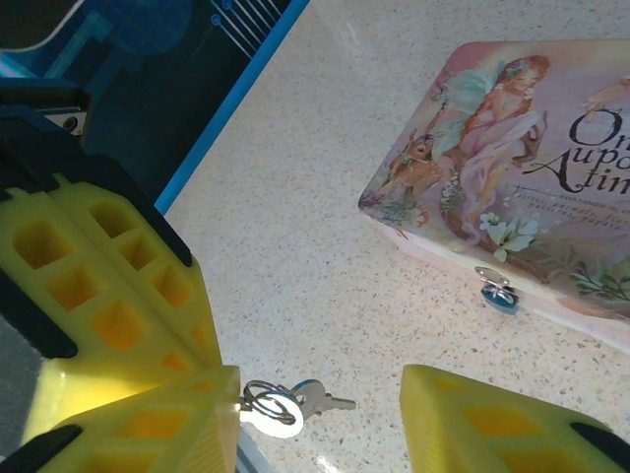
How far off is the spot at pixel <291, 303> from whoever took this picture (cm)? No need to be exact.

43 centimeters.

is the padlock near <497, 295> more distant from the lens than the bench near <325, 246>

No.

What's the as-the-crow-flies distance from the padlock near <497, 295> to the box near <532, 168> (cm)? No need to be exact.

9 centimeters.

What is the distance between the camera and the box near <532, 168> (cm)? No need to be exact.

25 centimeters.

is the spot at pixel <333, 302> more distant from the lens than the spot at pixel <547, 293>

Yes.

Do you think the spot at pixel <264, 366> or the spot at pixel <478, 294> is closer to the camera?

The spot at pixel <478, 294>.

